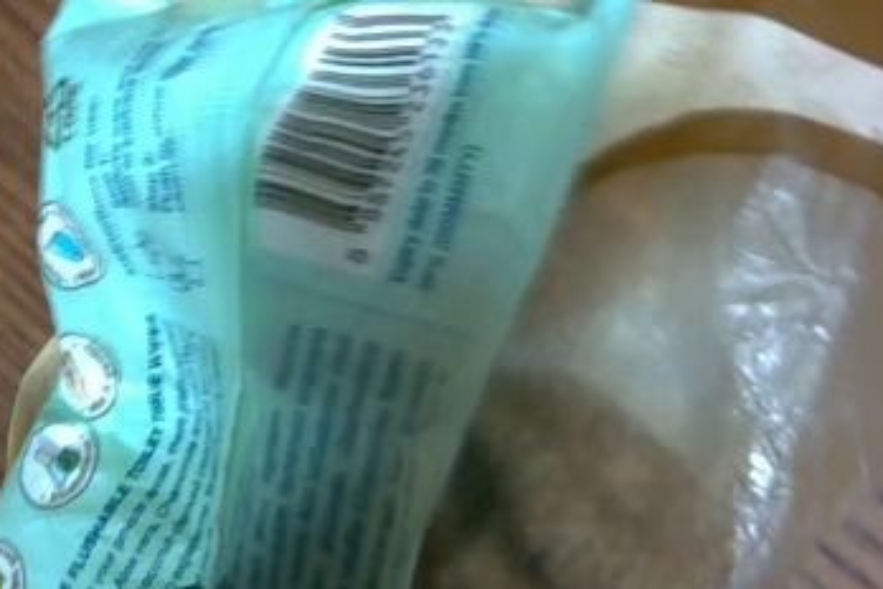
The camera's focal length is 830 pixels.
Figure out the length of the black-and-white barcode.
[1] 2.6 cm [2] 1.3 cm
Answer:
1
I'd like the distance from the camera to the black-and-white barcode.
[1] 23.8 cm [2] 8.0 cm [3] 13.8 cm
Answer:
2
